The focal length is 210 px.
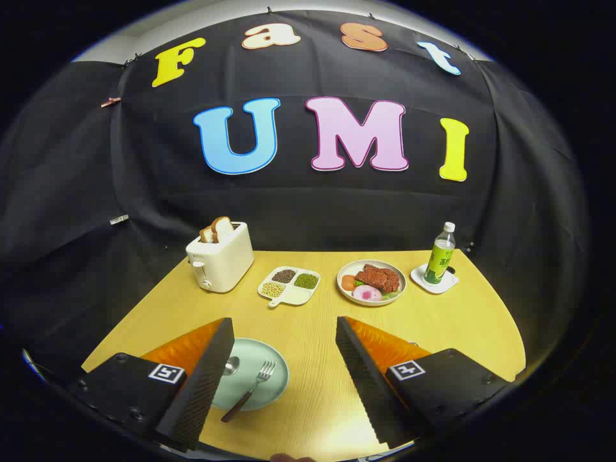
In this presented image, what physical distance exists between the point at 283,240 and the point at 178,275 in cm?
44.1

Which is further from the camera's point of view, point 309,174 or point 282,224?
point 282,224

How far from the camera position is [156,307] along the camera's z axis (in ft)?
1.54

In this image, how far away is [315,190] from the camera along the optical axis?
73.0 centimetres

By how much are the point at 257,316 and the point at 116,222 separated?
826 mm

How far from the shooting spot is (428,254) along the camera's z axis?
2.333ft

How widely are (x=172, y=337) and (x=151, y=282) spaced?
67.2 cm

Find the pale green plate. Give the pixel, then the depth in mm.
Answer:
(268, 378), 291 mm

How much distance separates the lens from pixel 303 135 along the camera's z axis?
634 millimetres

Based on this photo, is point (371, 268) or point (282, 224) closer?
point (371, 268)

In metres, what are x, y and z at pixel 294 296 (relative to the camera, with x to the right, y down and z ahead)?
(-0.034, 0.201, 0.536)

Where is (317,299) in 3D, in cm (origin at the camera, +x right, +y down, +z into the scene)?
(2.8, 21.1, 53.5)

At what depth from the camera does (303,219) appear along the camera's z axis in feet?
2.58

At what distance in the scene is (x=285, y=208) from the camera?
2.517 ft

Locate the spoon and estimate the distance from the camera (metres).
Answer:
(231, 366), 0.309 metres

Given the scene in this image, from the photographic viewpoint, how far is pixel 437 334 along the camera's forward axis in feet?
1.19

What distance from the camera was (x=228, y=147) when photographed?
0.65 m

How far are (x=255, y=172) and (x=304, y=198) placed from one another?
207mm

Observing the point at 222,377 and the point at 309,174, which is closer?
the point at 222,377
